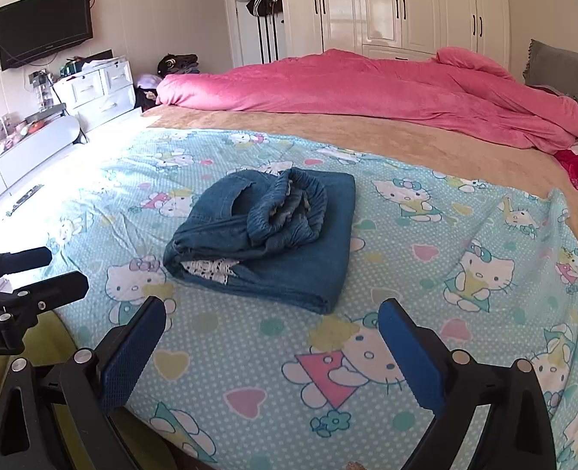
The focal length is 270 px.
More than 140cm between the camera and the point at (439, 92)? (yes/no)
No
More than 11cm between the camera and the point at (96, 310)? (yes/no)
Yes
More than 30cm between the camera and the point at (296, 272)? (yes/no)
No
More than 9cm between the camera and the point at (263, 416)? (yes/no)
Yes
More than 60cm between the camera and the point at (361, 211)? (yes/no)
No
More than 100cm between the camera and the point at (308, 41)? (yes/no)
Yes
